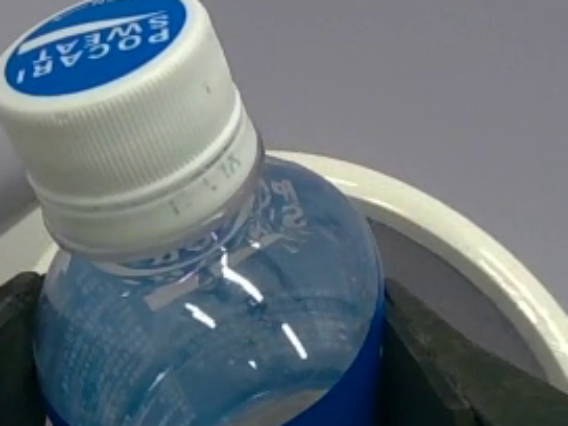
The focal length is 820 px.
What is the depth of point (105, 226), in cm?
10.5
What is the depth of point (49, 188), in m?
0.105
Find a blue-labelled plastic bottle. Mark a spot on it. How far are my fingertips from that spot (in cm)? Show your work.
Where the fingertips would meet: pixel (213, 295), depth ≈ 14.9 cm
Blue-labelled plastic bottle: pixel (209, 320), depth ≈ 11.5 cm
Forward = object depth - fingertip depth = 11.5 - 14.9 = -3.4 cm
Right of the fingertips ≈ 0.1 cm
Down from the fingertips ≈ 0.0 cm
Distance = √(forward² + right² + down²) = √((-3.4)² + 0.1² + 0.0²) = 3.4 cm
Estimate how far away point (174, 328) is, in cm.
11.5
